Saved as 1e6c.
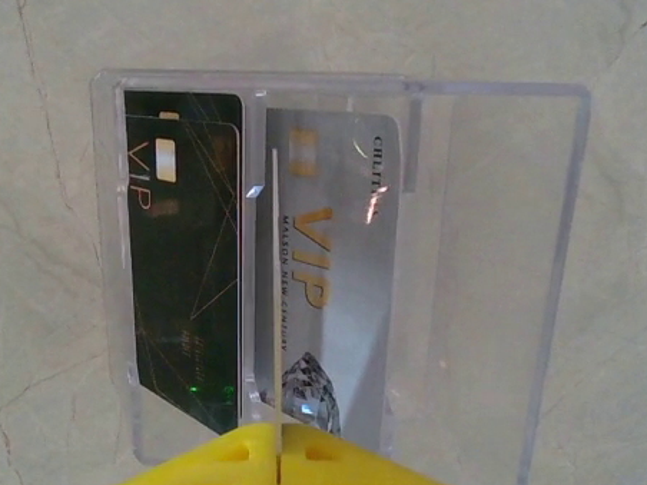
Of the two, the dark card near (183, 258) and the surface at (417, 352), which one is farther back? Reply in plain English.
Of the two, the dark card near (183, 258) and the surface at (417, 352), the farther is the surface at (417, 352).
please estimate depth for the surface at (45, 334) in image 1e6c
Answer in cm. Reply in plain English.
The camera is separated from the surface at (45, 334) in image 1e6c by 18.4 centimetres.
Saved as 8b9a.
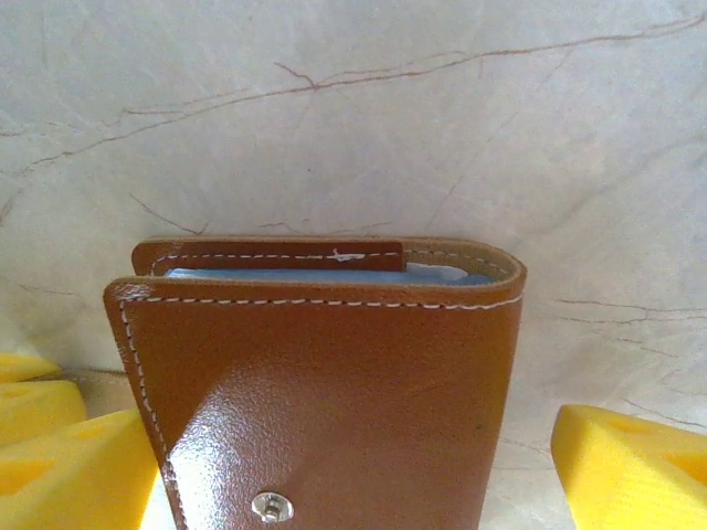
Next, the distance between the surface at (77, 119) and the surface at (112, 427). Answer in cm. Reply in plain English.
The direct distance between the surface at (77, 119) and the surface at (112, 427) works out to 6.0 centimetres.
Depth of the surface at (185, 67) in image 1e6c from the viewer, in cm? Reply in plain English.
The surface at (185, 67) in image 1e6c lies at roughly 16.6 centimetres from the camera.
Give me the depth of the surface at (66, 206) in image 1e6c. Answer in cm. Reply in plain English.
Along the camera's viewing axis, the surface at (66, 206) in image 1e6c is 17.3 centimetres out.
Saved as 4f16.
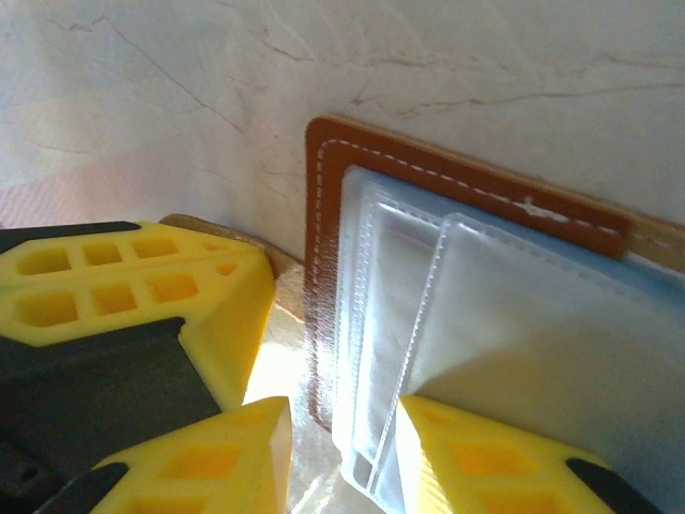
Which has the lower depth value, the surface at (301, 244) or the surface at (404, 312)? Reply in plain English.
The surface at (301, 244) and the surface at (404, 312) differ in depth, and the closer of them is the surface at (404, 312).
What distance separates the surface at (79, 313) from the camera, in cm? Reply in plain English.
The depth of the surface at (79, 313) is 8.3 centimetres.
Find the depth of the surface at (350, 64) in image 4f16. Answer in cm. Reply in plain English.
The surface at (350, 64) in image 4f16 appears at a camera distance of 7.4 centimetres.
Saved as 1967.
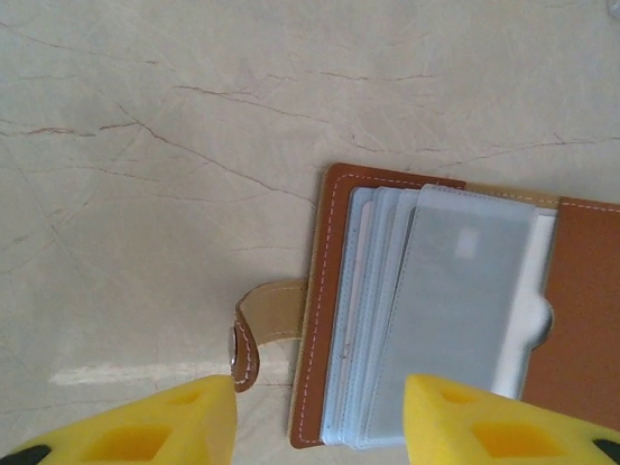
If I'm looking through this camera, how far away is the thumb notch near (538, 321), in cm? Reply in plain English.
The distance from the camera to the thumb notch near (538, 321) comes out to 17.9 centimetres.
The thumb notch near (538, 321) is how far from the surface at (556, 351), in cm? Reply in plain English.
The thumb notch near (538, 321) lies at a distance from the surface at (556, 351) of about 1.5 centimetres.
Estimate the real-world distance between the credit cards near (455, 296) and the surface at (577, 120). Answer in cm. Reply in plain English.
Taking depth into account, the credit cards near (455, 296) and the surface at (577, 120) are 9.7 centimetres apart.
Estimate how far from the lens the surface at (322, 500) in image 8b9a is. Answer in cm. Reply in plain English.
Along the camera's viewing axis, the surface at (322, 500) in image 8b9a is 9.3 centimetres out.
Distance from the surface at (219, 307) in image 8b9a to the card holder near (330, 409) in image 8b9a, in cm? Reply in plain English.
The Euclidean distance from the card holder near (330, 409) in image 8b9a to the surface at (219, 307) in image 8b9a measures 2.8 centimetres.
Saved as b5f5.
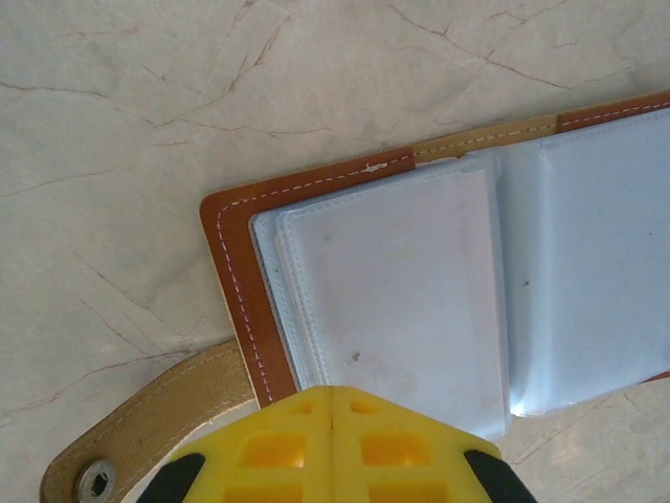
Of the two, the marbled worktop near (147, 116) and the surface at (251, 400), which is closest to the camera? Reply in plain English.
Checking the marbled worktop near (147, 116) against the surface at (251, 400), the one with less depth is the marbled worktop near (147, 116).
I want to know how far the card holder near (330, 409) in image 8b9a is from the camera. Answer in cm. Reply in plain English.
The z-distance from the camera to the card holder near (330, 409) in image 8b9a is 8.1 centimetres.
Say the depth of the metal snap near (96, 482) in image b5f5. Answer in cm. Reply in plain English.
Looking through the camera, the metal snap near (96, 482) in image b5f5 is about 8.9 centimetres away.
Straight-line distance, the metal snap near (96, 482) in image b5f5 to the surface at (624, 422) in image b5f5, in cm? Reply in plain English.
The metal snap near (96, 482) in image b5f5 and the surface at (624, 422) in image b5f5 sit about 20.2 centimetres from each other.
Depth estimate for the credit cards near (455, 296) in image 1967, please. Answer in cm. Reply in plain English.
The credit cards near (455, 296) in image 1967 lies at roughly 15.7 centimetres from the camera.
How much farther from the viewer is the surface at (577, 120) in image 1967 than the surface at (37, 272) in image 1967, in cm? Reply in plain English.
Along the optical axis, the surface at (577, 120) in image 1967 lies beyond the surface at (37, 272) in image 1967 by 5.9 centimetres.
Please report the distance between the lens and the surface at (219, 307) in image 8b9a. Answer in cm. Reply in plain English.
Looking through the camera, the surface at (219, 307) in image 8b9a is about 7.3 centimetres away.
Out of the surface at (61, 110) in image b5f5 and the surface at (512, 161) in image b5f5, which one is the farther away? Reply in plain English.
For the surface at (61, 110) in image b5f5 versus the surface at (512, 161) in image b5f5, the deeper object is the surface at (512, 161) in image b5f5.
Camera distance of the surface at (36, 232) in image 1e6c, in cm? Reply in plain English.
The photo places the surface at (36, 232) in image 1e6c at a depth of 17.4 centimetres.
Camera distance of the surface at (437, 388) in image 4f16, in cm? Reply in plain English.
Along the camera's viewing axis, the surface at (437, 388) in image 4f16 is 8.4 centimetres out.
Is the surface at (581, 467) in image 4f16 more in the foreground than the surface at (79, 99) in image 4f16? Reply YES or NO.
YES
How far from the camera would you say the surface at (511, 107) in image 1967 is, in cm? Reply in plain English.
The photo places the surface at (511, 107) in image 1967 at a depth of 17.1 centimetres.
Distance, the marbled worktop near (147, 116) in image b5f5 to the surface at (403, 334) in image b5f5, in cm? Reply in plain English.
Going straight from the marbled worktop near (147, 116) in image b5f5 to the surface at (403, 334) in image b5f5 covers 8.6 centimetres.
